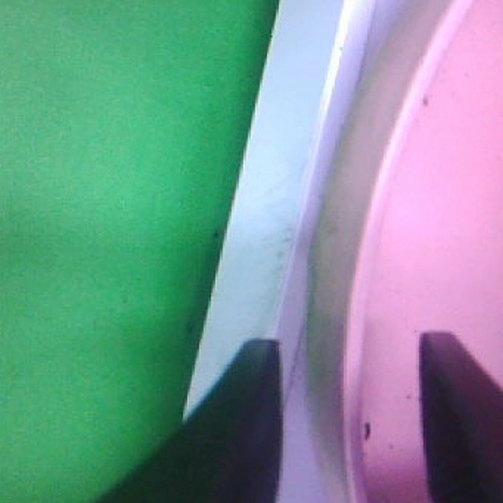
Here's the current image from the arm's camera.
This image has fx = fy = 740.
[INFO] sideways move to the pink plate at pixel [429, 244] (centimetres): right 1.6
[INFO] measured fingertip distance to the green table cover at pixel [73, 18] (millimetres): 112
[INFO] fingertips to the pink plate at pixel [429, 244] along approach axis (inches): 2.4
